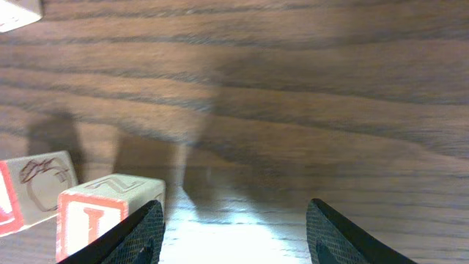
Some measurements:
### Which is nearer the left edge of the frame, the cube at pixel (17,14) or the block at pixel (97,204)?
the cube

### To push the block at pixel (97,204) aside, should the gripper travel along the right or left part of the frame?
left

